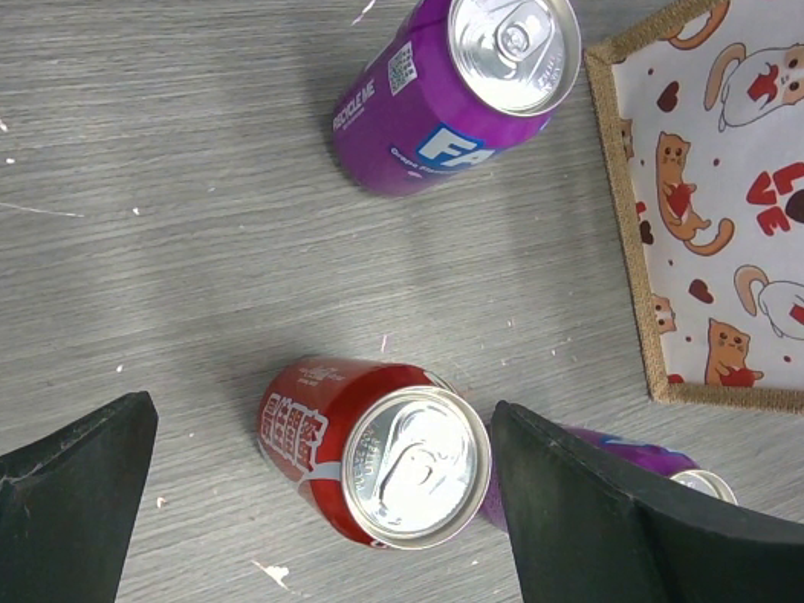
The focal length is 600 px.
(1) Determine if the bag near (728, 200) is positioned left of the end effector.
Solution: nope
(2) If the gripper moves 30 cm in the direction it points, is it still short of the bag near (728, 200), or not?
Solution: nope
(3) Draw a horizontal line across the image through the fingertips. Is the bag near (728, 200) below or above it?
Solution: above
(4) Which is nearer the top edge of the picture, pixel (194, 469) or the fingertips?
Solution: the fingertips
